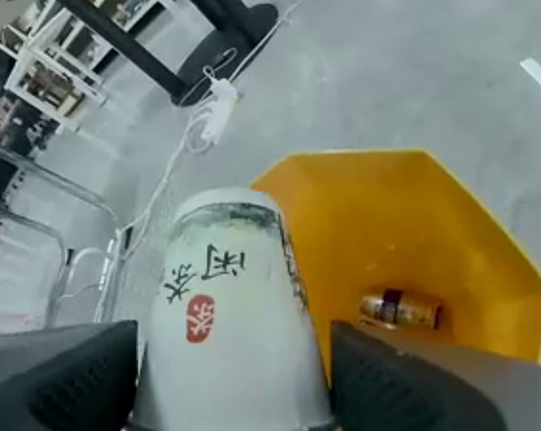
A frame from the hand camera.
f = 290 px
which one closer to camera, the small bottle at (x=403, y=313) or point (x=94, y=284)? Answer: the small bottle at (x=403, y=313)
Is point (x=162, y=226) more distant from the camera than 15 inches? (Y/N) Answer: Y
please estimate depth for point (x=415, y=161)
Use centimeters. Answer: 16 centimeters
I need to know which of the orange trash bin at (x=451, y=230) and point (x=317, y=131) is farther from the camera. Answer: point (x=317, y=131)
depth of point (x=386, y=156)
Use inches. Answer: 6 inches
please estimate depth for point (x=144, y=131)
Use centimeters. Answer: 118 centimeters
